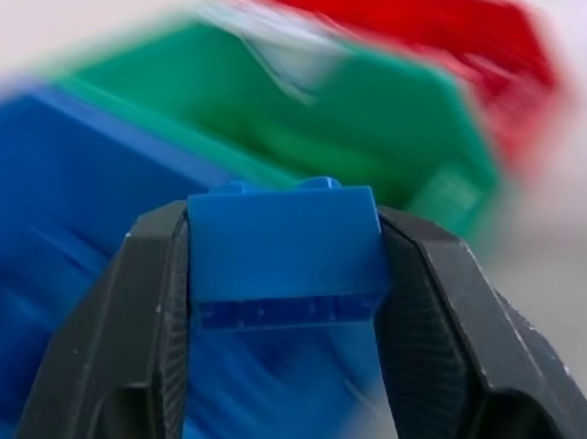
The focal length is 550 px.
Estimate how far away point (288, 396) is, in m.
0.158
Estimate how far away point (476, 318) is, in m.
0.064
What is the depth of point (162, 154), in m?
0.191
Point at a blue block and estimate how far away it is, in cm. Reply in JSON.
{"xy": [277, 257], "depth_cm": 8.9}
